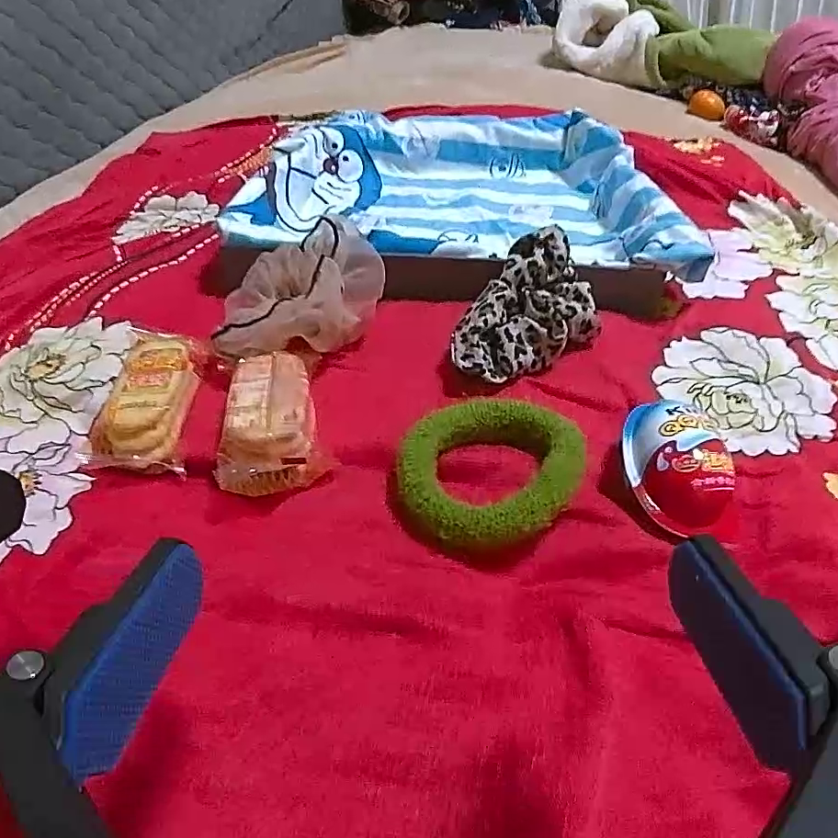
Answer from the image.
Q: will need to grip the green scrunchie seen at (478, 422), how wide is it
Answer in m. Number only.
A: 0.073
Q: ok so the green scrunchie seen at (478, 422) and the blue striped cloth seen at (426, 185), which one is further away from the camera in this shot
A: blue striped cloth
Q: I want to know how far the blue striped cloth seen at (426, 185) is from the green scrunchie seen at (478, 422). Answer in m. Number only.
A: 0.329
